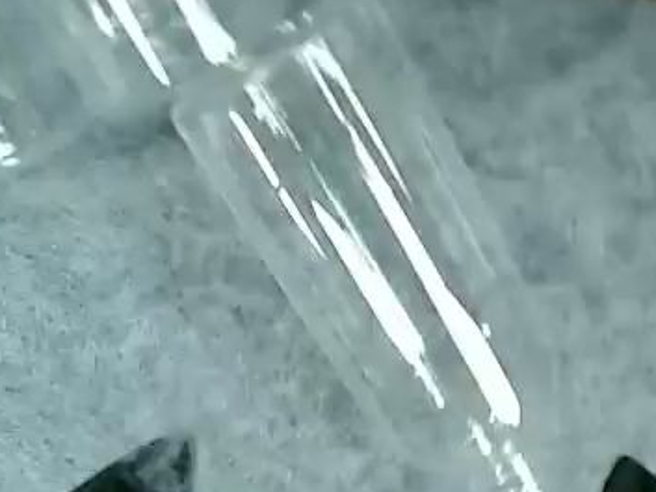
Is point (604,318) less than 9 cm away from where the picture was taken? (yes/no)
no
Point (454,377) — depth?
20 cm
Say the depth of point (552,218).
19 cm
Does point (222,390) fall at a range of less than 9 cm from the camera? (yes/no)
no
